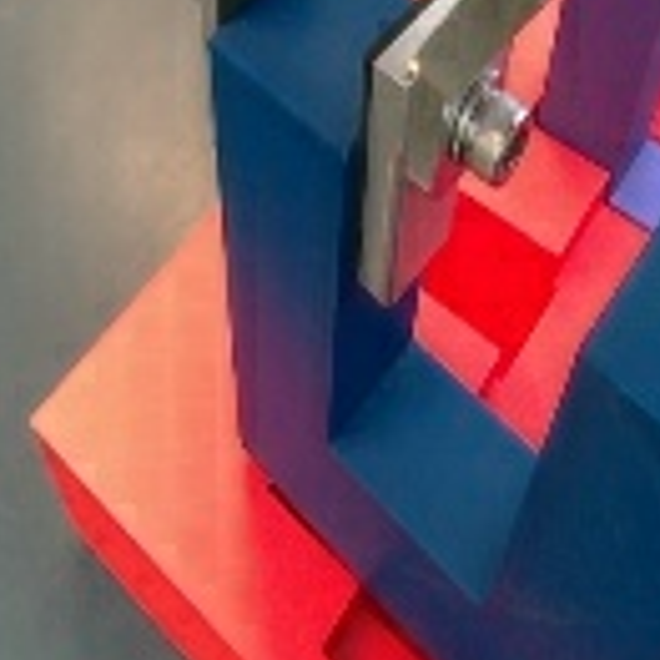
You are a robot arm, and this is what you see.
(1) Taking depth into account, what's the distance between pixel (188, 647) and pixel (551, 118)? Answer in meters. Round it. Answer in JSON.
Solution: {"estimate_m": 0.17}
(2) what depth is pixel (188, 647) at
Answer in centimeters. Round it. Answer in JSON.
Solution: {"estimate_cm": 23}
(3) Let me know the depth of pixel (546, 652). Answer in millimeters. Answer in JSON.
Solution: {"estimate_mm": 151}
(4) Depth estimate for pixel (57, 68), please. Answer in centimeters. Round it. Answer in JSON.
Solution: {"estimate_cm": 37}
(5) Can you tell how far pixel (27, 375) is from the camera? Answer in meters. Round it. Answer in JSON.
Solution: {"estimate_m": 0.29}
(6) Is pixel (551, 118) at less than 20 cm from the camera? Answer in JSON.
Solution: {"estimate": false}
